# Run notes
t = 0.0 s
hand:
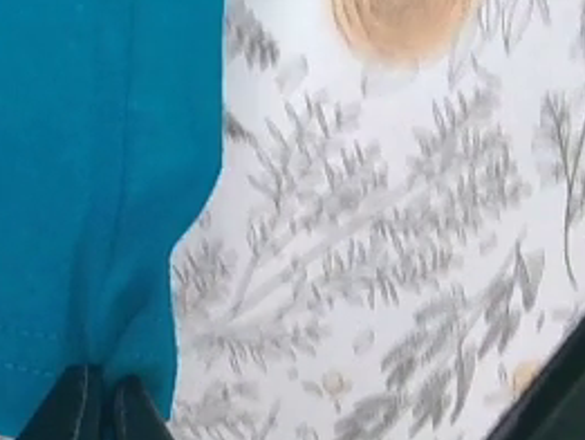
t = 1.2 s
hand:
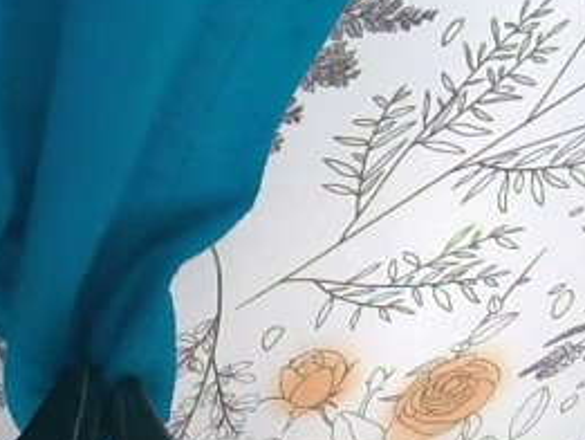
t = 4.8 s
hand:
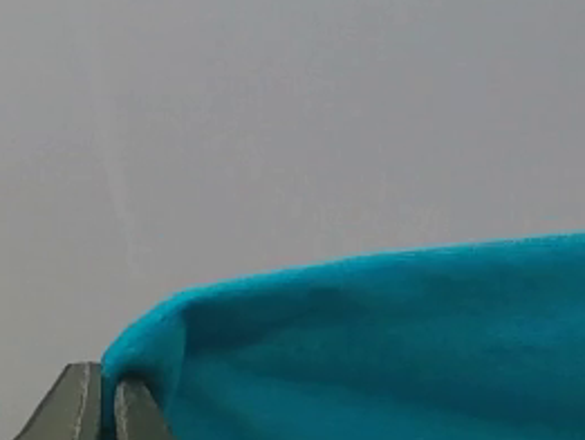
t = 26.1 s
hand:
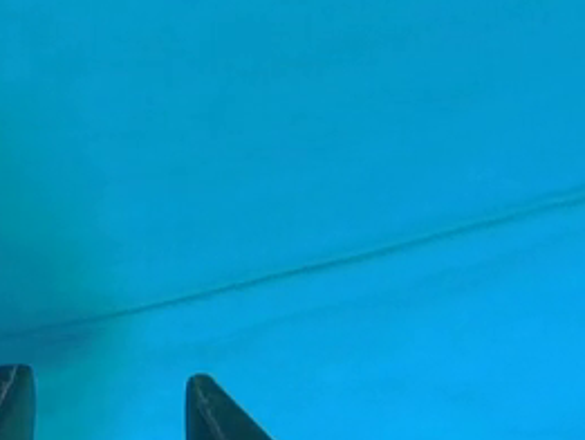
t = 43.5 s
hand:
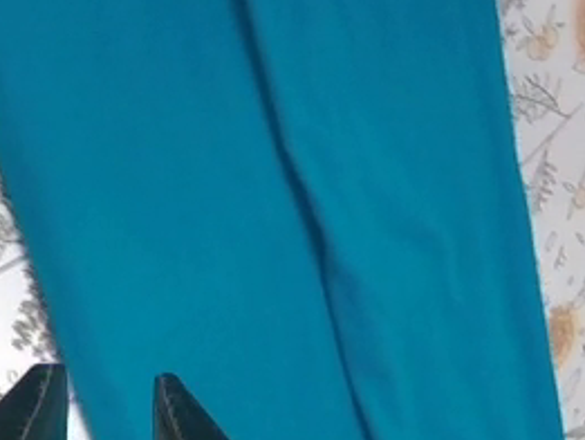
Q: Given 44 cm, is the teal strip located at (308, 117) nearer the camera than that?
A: Yes.
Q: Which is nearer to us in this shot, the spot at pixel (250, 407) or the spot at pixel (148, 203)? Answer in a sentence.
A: The spot at pixel (148, 203) sits closer.
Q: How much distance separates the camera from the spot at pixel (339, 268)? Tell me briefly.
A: 32.1 cm.
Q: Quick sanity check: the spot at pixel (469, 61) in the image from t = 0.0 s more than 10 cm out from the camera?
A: Yes.
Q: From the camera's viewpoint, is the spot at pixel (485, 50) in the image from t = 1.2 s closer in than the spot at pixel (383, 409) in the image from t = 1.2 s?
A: Yes.
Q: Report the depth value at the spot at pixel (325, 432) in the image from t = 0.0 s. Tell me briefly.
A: Estimated at 29.3 cm.
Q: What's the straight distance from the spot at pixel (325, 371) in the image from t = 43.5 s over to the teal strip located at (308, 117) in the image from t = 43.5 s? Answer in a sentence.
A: My estimate is 9.4 cm.
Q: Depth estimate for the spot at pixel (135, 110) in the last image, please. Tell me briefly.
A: Looks like 25.9 cm.
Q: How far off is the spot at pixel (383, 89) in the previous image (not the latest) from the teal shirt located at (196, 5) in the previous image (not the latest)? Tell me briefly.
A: Best guess: 4.3 cm.
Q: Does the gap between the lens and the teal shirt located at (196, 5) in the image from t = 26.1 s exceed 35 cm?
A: No.
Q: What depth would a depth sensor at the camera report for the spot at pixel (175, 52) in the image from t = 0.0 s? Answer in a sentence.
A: The spot at pixel (175, 52) in the image from t = 0.0 s sits about 20.5 cm away.
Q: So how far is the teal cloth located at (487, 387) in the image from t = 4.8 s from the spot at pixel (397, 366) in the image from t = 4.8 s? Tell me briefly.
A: approx 1.9 cm
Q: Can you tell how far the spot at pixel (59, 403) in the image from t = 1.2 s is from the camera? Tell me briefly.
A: About 11.8 cm from the camera.
